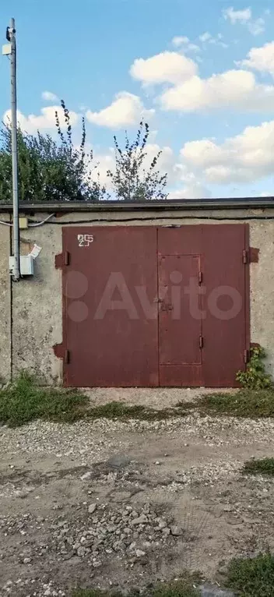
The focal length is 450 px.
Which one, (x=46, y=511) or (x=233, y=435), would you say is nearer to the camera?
(x=46, y=511)

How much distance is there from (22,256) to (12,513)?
3.65 meters

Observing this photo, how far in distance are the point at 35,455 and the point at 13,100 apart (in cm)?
438

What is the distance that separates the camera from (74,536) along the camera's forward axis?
2740 mm

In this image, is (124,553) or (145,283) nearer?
(124,553)

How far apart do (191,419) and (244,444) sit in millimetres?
808

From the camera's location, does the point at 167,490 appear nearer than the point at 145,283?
Yes

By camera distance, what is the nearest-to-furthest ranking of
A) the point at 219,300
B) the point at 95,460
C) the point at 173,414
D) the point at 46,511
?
1. the point at 46,511
2. the point at 95,460
3. the point at 173,414
4. the point at 219,300

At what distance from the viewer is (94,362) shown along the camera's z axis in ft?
20.1

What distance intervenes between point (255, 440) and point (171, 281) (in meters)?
2.47

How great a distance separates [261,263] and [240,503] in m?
3.62

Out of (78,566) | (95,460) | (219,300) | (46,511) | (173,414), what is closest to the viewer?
(78,566)

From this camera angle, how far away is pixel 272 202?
5.92 meters

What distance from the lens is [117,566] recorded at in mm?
2459

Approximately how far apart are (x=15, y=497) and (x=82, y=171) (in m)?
12.3

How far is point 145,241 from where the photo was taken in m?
6.13

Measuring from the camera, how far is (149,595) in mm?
2236

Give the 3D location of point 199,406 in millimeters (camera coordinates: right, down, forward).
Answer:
(740, 1274, 5371)

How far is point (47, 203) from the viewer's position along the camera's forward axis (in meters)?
6.03

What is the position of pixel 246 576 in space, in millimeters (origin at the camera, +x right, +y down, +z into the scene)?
(559, 1419, 2324)

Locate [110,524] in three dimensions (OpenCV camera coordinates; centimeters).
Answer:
(-17, 142, 286)

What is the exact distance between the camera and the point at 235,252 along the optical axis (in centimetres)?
607

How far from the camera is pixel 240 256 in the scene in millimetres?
6059
